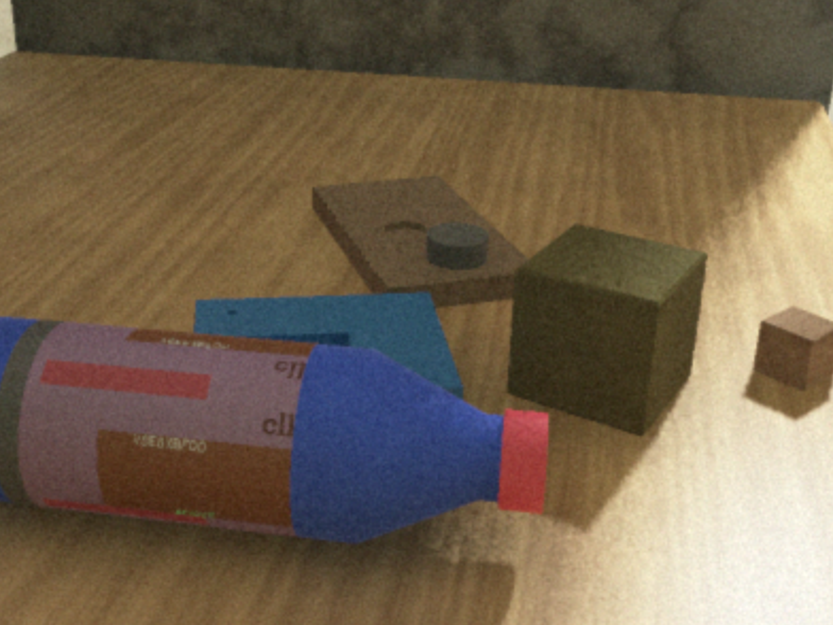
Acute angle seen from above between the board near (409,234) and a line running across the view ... 71°
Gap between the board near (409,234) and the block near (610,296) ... 4.3 cm
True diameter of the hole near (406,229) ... 2.2 cm
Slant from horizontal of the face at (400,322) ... 0°
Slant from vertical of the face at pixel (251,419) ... 41°
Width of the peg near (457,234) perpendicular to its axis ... 2.9 cm
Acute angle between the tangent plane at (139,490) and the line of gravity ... 9°
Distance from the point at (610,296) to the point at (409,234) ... 17.7 cm
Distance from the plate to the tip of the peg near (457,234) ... 1.2 cm
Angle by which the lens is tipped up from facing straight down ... 64°
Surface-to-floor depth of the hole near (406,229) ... 0.4 cm
